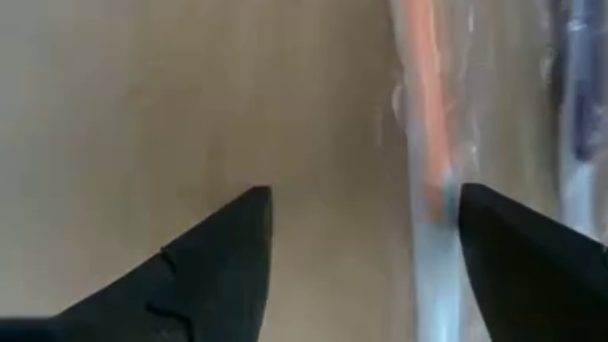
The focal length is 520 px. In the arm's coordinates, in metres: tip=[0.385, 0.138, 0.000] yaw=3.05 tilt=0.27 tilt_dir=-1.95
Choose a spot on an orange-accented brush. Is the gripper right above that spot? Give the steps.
Orange-accented brush: pixel (422, 113)
Spot straight below the gripper: (376, 207)
Gap right in the image ≈ 0.010 m
Gap up in the image ≈ 0.021 m
Image right, in the arm's axes = (cos(yaw), sin(yaw)) = (cos(3.05), sin(3.05)) = (-0.996, 0.091)
Image up, in the arm's axes = (-sin(yaw), cos(yaw)) = (-0.091, -0.996)
Move = gap right × image right + gap up × image up = 0.010 × (-0.996, 0.091) + 0.021 × (-0.091, -0.996) = (-0.012, -0.020) m
Goal = tip + move = (0.385, 0.138) + (-0.012, -0.020) = (0.373, 0.118) m
Length of the move = √((-0.012)² + (-0.020)²) = 0.023 m
Lined up (within 0.02 m)? 0.023 ≥ 0.02, so no
